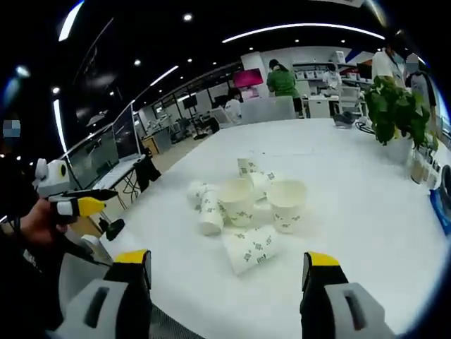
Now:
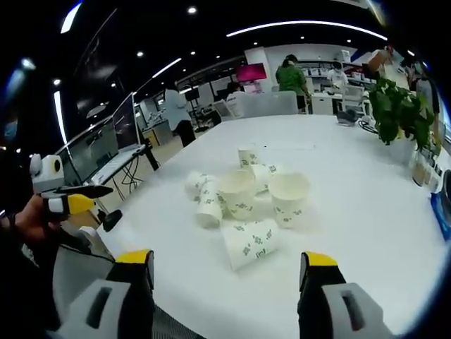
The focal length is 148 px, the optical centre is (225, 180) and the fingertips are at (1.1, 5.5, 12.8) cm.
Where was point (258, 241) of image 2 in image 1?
[259, 247]
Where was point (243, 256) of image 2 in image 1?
[244, 261]
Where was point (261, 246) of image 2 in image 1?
[261, 251]
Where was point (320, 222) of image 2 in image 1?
[319, 226]
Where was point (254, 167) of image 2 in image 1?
[252, 175]
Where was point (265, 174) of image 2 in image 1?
[263, 181]
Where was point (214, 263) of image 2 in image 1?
[216, 269]
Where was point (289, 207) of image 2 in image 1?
[287, 213]
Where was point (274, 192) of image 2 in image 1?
[273, 199]
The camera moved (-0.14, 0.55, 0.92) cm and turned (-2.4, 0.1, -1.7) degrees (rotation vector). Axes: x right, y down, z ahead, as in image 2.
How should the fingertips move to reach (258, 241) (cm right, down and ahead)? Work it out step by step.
In image 1: (259, 247)
Lens distortion: small
Corrected for the turn = (259, 247) rotated by (2.4, -0.1, 1.7) degrees = (256, 241)
Shift in x = 256 - 258 = -2 px, too small to triangulate
Depth by eye ≈ 19.6 cm
Right of the camera ≈ 4.8 cm
Down from the camera ≈ 8.7 cm
From the fingertips = (right, down, depth) - fingertips = (4.8, 8.7, 19.6) - (1.1, 5.5, 12.8) = (3.7, 3.2, 6.8) cm
Between the fingers? no
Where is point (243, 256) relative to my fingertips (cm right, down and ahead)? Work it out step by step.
In image 1: (244, 261)
Lens distortion: too large to triangulate
Depth by eye ≈ 18.9 cm
Right of the camera ≈ 2.5 cm
Down from the camera ≈ 10.7 cm
From the fingertips = (right, down, depth) - fingertips = (2.5, 10.7, 18.9) - (1.1, 5.5, 12.8) = (1.4, 5.2, 6.1) cm
Between the fingers? no
